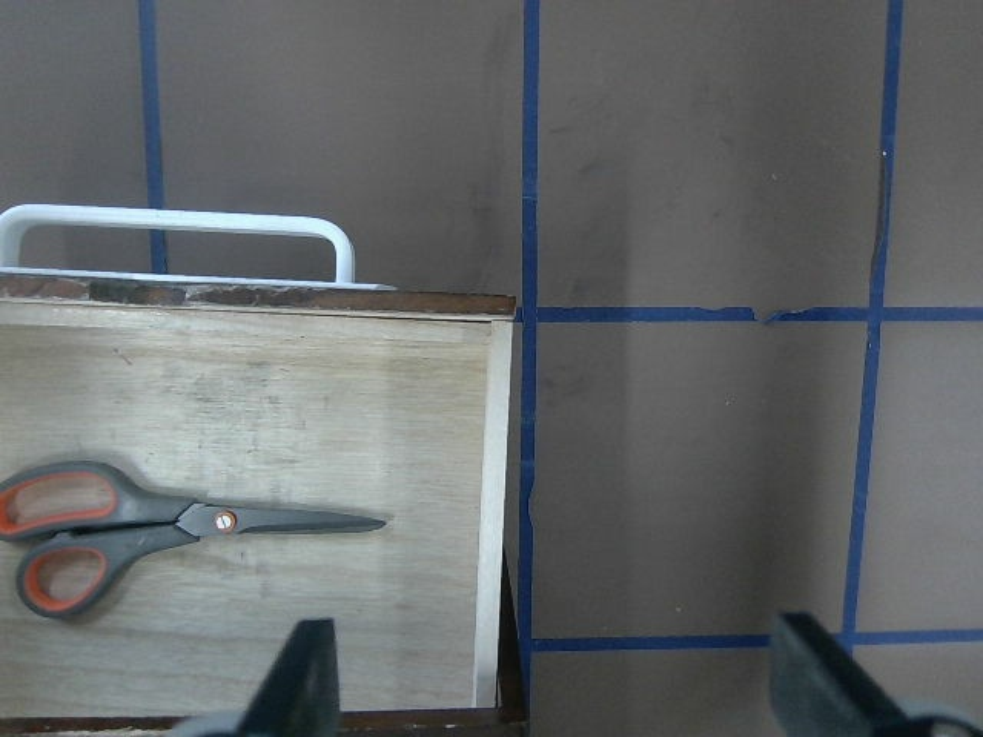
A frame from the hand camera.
Move the end effector until it points at the white handle — how far in each direction, sideways and vertical?
Answer: left 23.1 centimeters, then up 11.2 centimeters
What's the distance between the gripper's fingertips and the scissors?
Answer: about 28.9 centimeters
How much more forward travel do the fingers need to be level with the white handle?
Answer: about 17.7 centimeters
